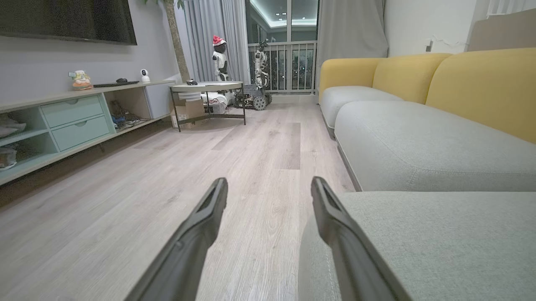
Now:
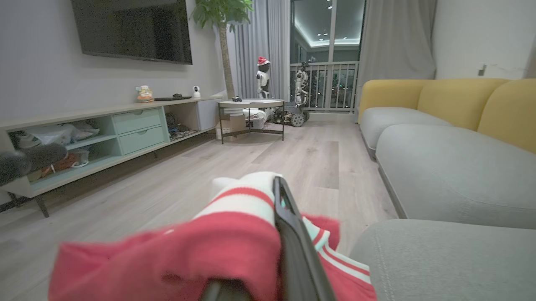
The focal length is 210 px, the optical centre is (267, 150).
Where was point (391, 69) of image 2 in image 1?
[347, 49]
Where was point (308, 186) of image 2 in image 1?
[270, 168]
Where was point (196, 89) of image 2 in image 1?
[144, 73]
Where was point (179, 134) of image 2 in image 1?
[127, 124]
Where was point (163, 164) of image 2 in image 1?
[112, 158]
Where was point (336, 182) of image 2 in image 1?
[297, 162]
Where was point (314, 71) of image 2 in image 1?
[273, 51]
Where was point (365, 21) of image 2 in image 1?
[321, 0]
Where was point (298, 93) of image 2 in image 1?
[258, 75]
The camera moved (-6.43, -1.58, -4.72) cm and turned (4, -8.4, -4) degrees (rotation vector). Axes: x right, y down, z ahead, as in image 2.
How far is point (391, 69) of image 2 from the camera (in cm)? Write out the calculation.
Match in image 1: (347, 49)
Lens distortion: small
Without the rotation = (347, 49) rotated by (-4, 8.4, 4) degrees = (388, 67)
Disparity in x = 388 - 391 = -3 px, too small to triangulate
Depth ≈ 303.2 cm
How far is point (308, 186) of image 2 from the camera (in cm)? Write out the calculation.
Match in image 1: (270, 168)
Lens distortion: small
Without the rotation = (270, 168) rotated by (-4, 8.4, 4) degrees = (299, 184)
Disparity in x = 299 - 308 = -9 px, too small to triangulate
Depth ≈ 137.7 cm
